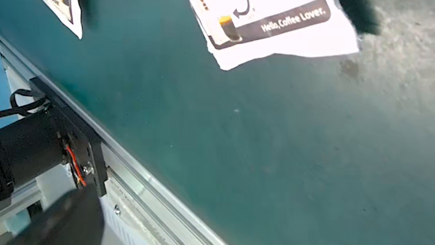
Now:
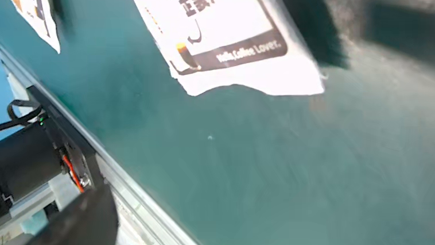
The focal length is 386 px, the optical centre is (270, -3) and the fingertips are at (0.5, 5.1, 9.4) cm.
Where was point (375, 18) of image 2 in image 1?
out of view
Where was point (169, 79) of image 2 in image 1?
[203, 55]
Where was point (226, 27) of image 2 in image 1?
out of view
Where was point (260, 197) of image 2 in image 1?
[282, 165]
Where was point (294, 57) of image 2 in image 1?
[336, 21]
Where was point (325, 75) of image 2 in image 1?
[361, 37]
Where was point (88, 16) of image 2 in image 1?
[115, 3]
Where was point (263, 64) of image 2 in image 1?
[305, 31]
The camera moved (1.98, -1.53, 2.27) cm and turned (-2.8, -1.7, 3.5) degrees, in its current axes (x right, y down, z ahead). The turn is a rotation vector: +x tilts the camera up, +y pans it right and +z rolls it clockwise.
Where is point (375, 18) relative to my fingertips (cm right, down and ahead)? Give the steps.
Match in image 1: out of view, so can't triangulate
Estimated depth: about 9.6 cm
Right of the camera = (x - centre x) * depth / focal length = (375 - 270) * 9.6 / 386 = 2.6 cm
Down from the camera = (y - centre y) * depth / focal length = (18 - (-3)) * 9.6 / 386 = 0.5 cm
From the fingertips = (right, down, depth) - fingertips = (2.6, 0.5, 9.6) - (0.5, 5.1, 9.4) = (2.1, -4.6, 0.2) cm
Would the fingertips close on that exact spot? no
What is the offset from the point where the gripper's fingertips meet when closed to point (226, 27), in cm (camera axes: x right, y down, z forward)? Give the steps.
Match in image 1: out of view, so can't triangulate
Estimated depth: about 12.9 cm
Right of the camera = (x - centre x) * depth / focal length = (226 - 270) * 12.9 / 386 = -1.5 cm
Down from the camera = (y - centre y) * depth / focal length = (27 - (-3)) * 12.9 / 386 = 1.0 cm
From the fingertips = (right, down, depth) - fingertips = (-1.5, 1.0, 12.9) - (0.5, 5.1, 9.4) = (-2.0, -4.1, 3.5) cm
Would the fingertips close on that exact spot? no
